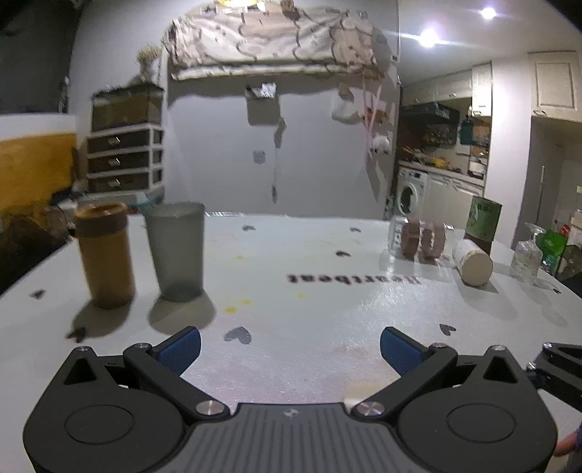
> How far is pixel column 181, row 125 from me, looking through this camera?
1) 2.64 meters
2) 1.15 meters
3) 1.74 meters
4) 0.76 meters
2)
> Is the green box @ column 484, row 218 more in the foreground than the upright brown tumbler @ column 105, row 255?
1) Yes
2) No
2)
> What's the as-the-crow-flies distance from the grey cup @ column 178, row 251 to the green box @ column 484, row 218?
1) 0.55 meters
2) 1.23 meters
3) 0.37 meters
4) 0.82 meters
1)
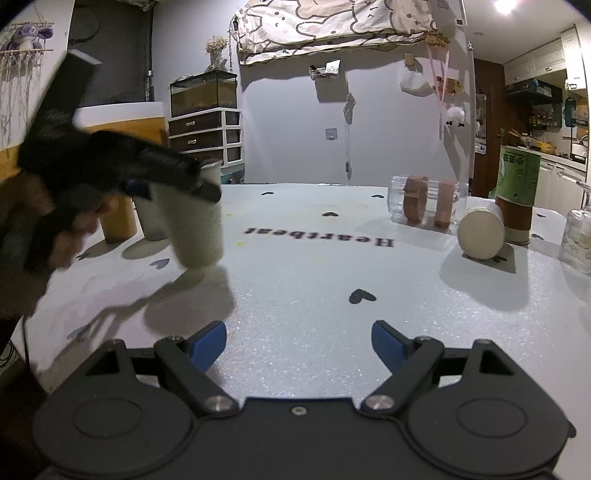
> How far is the table @ column 314, row 281 from me, looking through this camera?
1) 0.27 meters
2) 0.13 meters
3) 0.06 meters
4) 0.57 meters
1)
> Is pixel column 502, row 124 more in the foreground than pixel column 396, row 141?
1) Yes
2) No
2)
> What's the as-the-crow-flies distance from the table @ column 314, row 281 to pixel column 398, row 207?
1) 0.36 meters
2) 0.23 meters
2)
